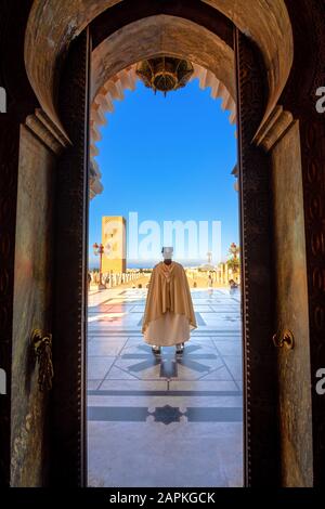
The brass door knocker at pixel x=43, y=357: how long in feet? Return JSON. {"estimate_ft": 1.2}
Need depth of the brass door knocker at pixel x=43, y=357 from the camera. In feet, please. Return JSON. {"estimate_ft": 6.1}
